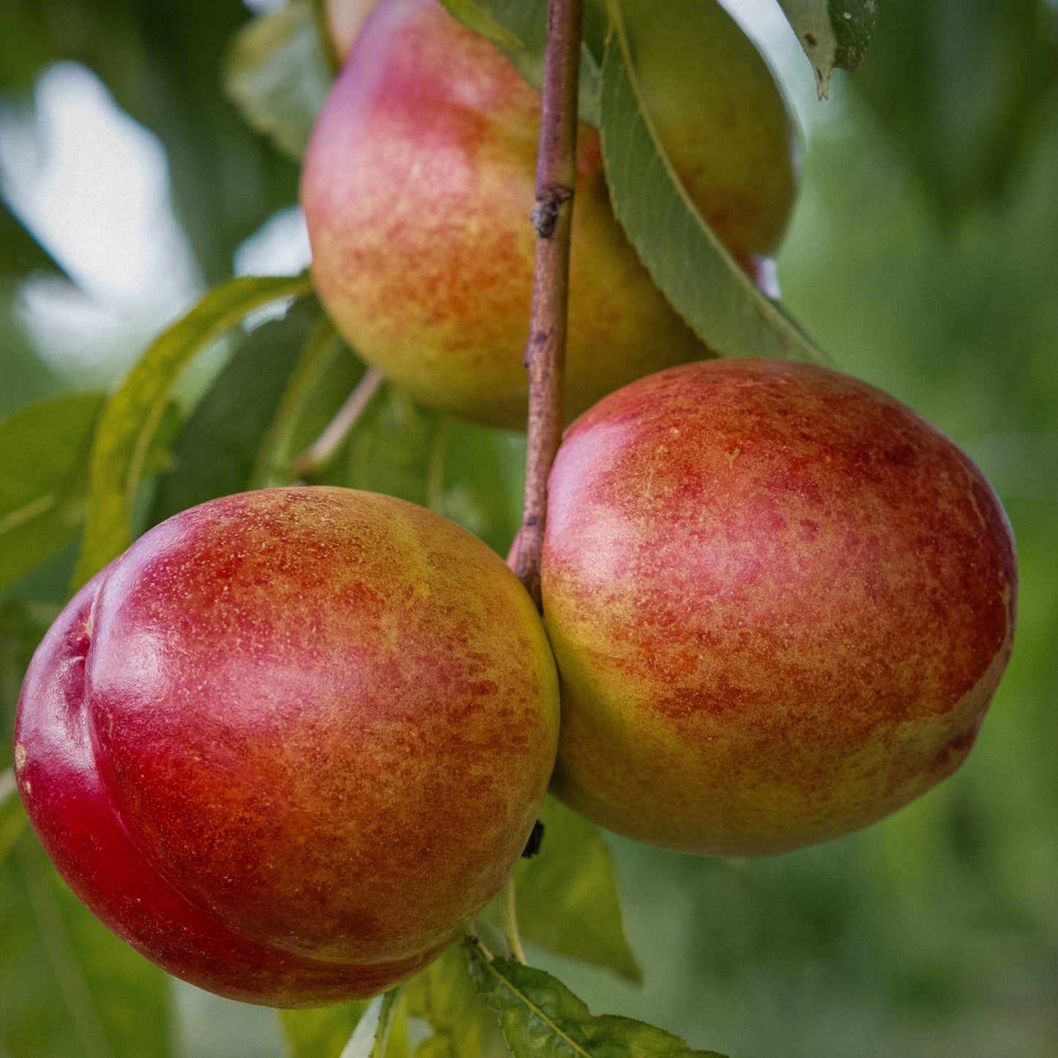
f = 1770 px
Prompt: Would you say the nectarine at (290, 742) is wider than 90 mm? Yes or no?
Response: no

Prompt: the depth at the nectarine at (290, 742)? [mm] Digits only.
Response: 200

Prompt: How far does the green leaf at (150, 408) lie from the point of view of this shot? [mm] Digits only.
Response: 284

